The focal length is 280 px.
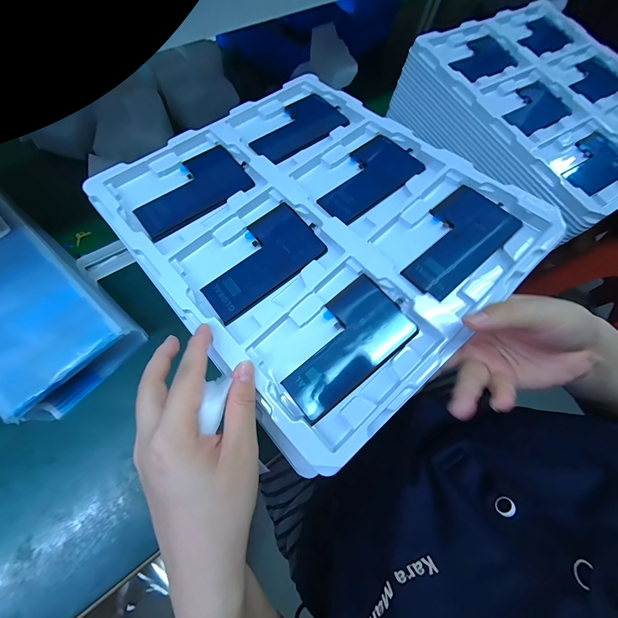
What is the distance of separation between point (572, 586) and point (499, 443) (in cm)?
10.4

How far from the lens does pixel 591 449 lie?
0.203m

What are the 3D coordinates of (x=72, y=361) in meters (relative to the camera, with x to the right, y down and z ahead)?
(-0.240, 0.053, 0.287)

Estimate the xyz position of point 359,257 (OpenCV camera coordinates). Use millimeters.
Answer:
(42, -43, 235)

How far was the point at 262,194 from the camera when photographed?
26.7cm

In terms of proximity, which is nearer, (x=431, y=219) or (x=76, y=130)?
(x=431, y=219)

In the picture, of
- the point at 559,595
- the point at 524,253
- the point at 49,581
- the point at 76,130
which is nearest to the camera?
the point at 559,595

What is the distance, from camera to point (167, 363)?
21.4cm

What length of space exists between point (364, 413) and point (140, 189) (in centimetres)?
28.2

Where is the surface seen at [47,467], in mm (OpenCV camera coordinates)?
(-265, 161, 286)

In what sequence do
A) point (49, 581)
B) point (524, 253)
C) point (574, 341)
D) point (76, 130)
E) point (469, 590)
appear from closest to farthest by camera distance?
point (469, 590)
point (574, 341)
point (524, 253)
point (49, 581)
point (76, 130)

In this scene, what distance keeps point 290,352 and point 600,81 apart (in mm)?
611

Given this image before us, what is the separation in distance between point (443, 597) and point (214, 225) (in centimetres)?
30.2

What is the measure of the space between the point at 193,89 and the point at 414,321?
0.439 m

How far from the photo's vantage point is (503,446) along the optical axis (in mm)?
231

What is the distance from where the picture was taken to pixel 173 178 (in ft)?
0.900

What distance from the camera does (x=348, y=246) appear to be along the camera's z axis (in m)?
0.239

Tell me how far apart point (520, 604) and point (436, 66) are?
0.520m

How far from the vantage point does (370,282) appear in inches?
9.26

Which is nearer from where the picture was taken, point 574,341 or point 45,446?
point 574,341

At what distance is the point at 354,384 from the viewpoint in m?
0.217

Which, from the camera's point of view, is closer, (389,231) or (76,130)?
(389,231)

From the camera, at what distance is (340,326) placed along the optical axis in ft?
0.744
